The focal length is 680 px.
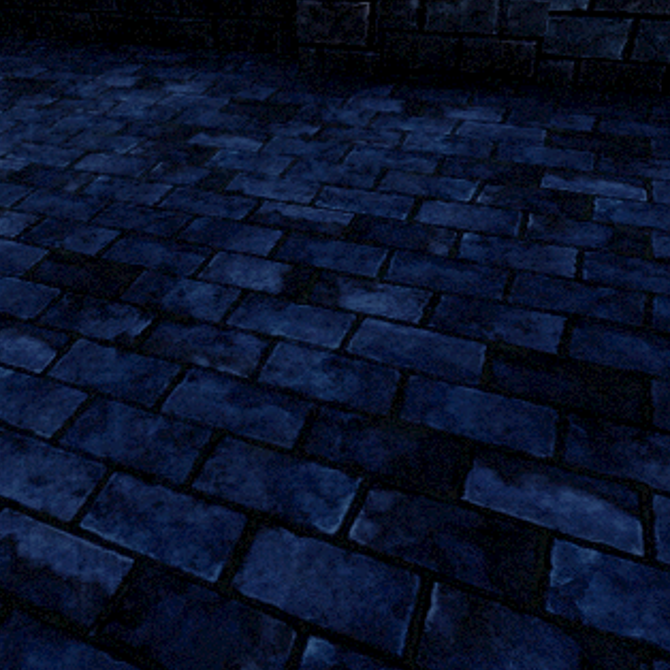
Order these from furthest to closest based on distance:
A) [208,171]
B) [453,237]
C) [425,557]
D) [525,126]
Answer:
[525,126] > [208,171] > [453,237] > [425,557]

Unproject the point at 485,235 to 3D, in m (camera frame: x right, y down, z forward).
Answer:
(0.49, -0.34, 2.38)

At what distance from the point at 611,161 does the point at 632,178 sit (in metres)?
0.15

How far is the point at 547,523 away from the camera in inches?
59.8

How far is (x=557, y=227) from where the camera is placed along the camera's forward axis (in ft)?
7.97

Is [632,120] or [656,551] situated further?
[632,120]

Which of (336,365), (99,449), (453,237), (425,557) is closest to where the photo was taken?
(425,557)

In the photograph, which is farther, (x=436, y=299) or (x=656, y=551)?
(x=436, y=299)

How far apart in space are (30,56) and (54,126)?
50.6 inches

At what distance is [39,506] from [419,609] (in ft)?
2.77

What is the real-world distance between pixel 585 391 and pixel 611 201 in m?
1.02

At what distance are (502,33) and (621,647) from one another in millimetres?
2845

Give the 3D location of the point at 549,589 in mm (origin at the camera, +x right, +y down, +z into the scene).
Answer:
(396, 482, 1405)

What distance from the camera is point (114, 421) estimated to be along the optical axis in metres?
1.70

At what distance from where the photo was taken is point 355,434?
169 centimetres

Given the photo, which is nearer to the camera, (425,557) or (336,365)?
(425,557)

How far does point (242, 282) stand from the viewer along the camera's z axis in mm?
2166

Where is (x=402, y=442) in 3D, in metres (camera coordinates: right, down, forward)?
(0.15, 0.25, 1.67)

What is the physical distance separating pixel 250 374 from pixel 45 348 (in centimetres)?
62

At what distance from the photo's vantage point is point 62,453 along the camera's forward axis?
1610 mm

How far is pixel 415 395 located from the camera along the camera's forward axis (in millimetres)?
1795

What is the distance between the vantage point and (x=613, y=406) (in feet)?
5.86

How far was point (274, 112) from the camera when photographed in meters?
3.25
